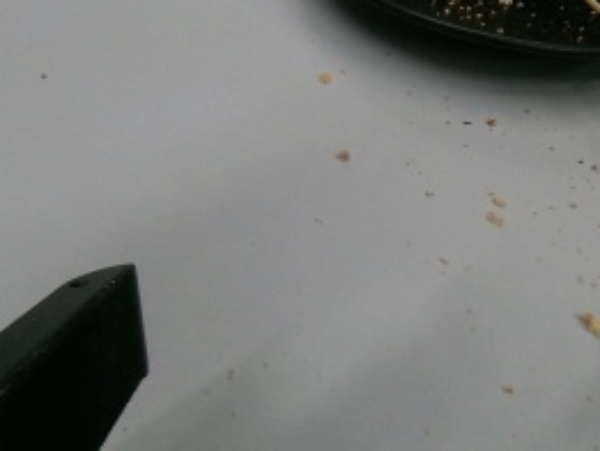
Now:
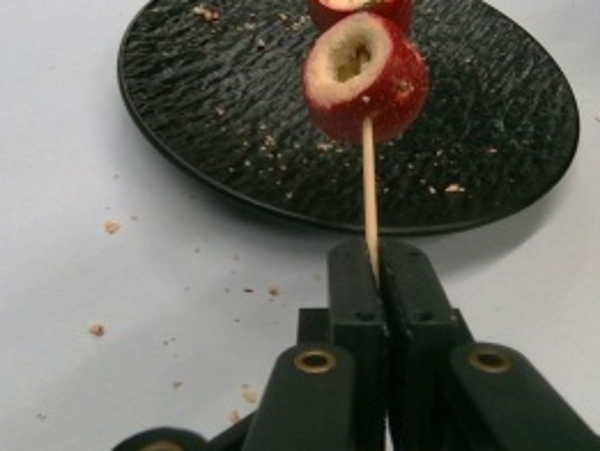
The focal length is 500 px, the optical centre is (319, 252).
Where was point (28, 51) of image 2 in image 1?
out of view
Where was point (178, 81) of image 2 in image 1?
out of view
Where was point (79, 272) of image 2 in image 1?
[309, 113]
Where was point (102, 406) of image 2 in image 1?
[369, 211]
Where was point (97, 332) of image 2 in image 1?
[344, 157]
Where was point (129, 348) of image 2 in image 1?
[377, 169]
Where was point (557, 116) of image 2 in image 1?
out of view
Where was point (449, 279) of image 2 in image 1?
out of view
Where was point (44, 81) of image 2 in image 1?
out of view
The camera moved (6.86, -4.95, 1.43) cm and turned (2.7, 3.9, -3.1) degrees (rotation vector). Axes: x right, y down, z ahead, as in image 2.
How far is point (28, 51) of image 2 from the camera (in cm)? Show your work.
Match in image 1: out of view, so can't triangulate
Estimated depth ~ 23.9 cm
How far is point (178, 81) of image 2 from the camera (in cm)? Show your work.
Match in image 1: out of view, so can't triangulate
Estimated depth ~ 21.3 cm
